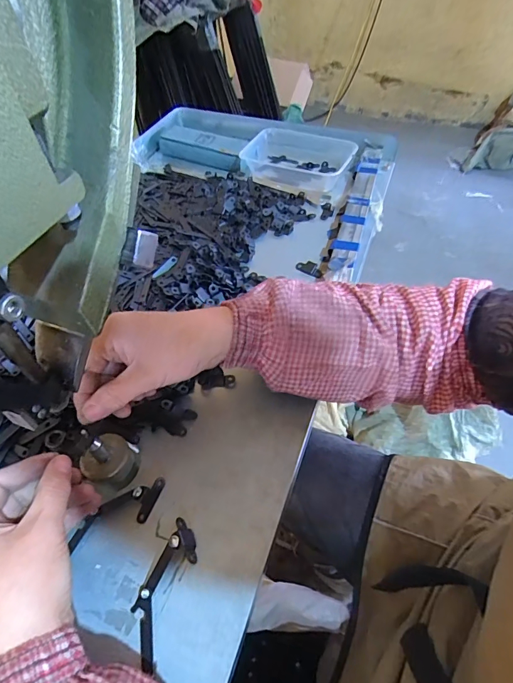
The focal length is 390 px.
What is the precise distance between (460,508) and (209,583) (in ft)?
1.101

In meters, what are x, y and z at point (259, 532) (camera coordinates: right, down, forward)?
(0.002, 0.148, 0.304)

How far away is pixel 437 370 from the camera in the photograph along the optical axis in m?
0.335

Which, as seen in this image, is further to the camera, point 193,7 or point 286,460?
point 193,7

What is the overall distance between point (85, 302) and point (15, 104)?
0.097 meters

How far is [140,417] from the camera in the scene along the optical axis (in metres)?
0.360

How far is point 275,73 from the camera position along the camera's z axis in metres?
1.902

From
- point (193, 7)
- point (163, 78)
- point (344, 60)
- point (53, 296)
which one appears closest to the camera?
point (53, 296)

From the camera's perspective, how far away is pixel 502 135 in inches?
79.44

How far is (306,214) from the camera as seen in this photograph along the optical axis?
560mm

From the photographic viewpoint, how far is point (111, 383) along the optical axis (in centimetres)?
29.6

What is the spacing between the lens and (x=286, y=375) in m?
0.324

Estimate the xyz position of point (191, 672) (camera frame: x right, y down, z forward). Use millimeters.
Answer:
(-42, 213, 253)

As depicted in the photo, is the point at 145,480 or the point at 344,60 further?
the point at 344,60

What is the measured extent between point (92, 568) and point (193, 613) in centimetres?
8.3

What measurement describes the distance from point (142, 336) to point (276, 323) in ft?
0.334

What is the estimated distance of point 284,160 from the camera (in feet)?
2.164

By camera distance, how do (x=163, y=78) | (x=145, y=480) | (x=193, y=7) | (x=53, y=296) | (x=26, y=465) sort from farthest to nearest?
(x=163, y=78) > (x=193, y=7) > (x=145, y=480) > (x=26, y=465) > (x=53, y=296)

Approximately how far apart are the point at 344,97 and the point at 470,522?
2673mm

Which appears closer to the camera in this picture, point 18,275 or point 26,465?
point 18,275

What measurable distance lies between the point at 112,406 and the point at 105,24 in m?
0.232

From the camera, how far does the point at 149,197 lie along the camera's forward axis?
0.582 meters

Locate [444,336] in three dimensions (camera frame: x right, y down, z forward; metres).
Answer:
(0.157, -0.004, 0.330)
